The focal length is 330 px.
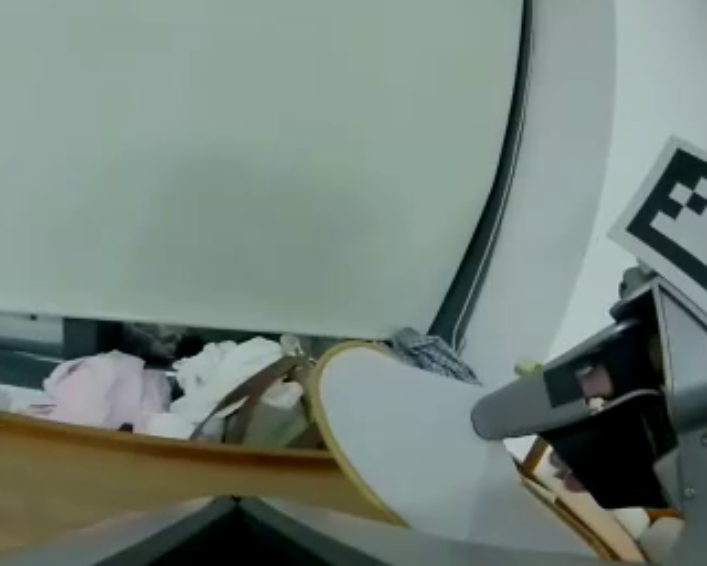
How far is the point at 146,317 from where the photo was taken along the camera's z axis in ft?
1.842

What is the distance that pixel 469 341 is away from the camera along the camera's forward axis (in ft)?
2.873

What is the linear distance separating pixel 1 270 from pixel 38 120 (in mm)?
289

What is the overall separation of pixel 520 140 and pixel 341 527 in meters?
0.956

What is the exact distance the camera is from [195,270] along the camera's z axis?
58.8 cm

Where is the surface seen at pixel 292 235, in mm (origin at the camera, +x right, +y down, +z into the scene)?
(-117, -97, 666)

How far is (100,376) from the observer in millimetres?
480

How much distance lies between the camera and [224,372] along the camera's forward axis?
55.6 centimetres

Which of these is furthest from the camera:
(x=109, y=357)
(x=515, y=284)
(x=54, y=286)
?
(x=515, y=284)

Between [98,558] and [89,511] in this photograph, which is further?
[89,511]

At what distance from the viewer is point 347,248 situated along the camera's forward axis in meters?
0.737

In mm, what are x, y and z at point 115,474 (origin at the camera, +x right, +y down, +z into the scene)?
(-182, 154, 190)

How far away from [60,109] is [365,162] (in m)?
0.574

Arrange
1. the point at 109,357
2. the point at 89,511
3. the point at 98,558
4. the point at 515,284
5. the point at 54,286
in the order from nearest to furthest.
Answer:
the point at 98,558, the point at 89,511, the point at 54,286, the point at 109,357, the point at 515,284

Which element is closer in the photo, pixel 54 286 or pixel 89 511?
pixel 89 511

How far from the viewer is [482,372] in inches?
32.00

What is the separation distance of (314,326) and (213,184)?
1.248 ft

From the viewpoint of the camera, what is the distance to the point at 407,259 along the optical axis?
82.3 cm

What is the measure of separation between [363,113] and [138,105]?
41.8 cm

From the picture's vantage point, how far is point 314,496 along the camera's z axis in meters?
0.263

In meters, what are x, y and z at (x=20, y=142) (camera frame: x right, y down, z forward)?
(-0.527, -0.275, 0.368)

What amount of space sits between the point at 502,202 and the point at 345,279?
43.7cm

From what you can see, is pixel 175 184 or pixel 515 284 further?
pixel 515 284
